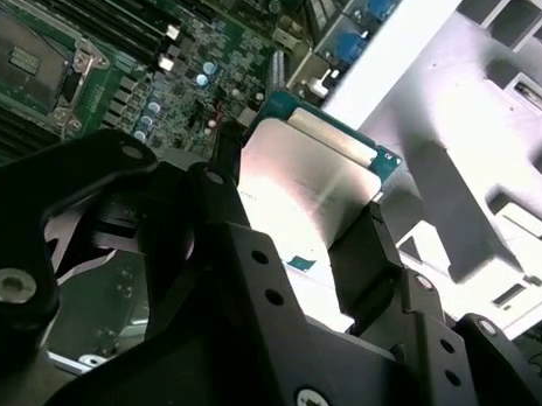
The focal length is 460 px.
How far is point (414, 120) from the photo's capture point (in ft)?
1.148

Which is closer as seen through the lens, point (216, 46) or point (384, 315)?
point (384, 315)

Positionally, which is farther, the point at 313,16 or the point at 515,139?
the point at 515,139

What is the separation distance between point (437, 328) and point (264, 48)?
24.9cm

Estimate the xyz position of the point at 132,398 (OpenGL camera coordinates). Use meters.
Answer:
(-0.019, -0.027, -0.062)

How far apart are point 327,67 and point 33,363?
174 millimetres

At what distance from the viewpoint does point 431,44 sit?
319 mm

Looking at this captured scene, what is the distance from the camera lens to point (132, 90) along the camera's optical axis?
0.322 m

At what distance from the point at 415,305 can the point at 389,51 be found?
93 mm

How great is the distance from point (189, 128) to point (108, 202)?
0.243m

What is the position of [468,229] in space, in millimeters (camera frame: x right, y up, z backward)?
(118, -16, -280)

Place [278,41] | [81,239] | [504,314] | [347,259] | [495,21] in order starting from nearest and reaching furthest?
[81,239] → [347,259] → [278,41] → [495,21] → [504,314]

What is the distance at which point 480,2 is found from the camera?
28.8 cm

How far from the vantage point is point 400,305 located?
0.116 metres

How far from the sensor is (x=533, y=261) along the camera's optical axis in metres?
0.437

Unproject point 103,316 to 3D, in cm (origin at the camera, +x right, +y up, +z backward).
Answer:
(-10.3, -7.0, -27.7)

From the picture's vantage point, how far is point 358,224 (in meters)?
0.152

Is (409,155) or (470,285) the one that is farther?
(409,155)

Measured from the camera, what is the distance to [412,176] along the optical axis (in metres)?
0.364

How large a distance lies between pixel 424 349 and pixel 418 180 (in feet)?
0.902

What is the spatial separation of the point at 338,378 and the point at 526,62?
1.036 feet

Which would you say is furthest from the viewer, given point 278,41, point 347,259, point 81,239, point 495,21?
point 495,21

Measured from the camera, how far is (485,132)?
35.6 centimetres
